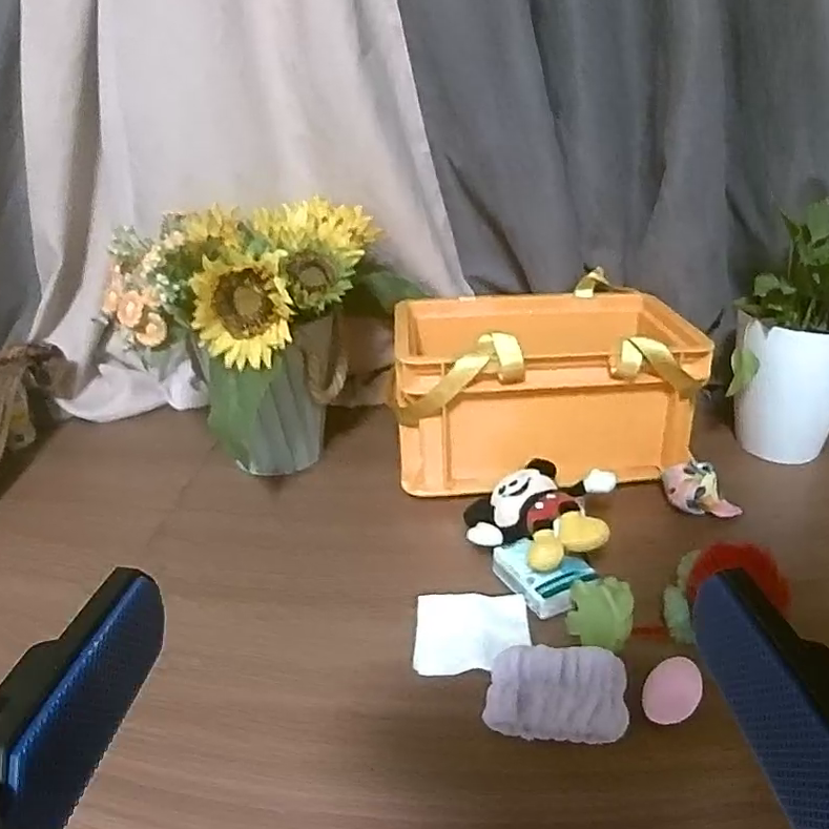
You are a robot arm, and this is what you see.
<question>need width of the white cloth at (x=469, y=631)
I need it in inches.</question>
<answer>3.2 inches.</answer>
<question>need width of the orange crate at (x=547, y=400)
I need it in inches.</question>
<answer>11.4 inches.</answer>
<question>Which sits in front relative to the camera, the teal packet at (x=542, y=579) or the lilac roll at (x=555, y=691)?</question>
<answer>The lilac roll.</answer>
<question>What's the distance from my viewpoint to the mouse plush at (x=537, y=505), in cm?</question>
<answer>47.8 centimetres.</answer>
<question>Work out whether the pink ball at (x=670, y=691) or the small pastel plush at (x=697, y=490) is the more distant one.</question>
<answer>The small pastel plush.</answer>
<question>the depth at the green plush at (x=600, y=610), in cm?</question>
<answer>40.1 centimetres.</answer>
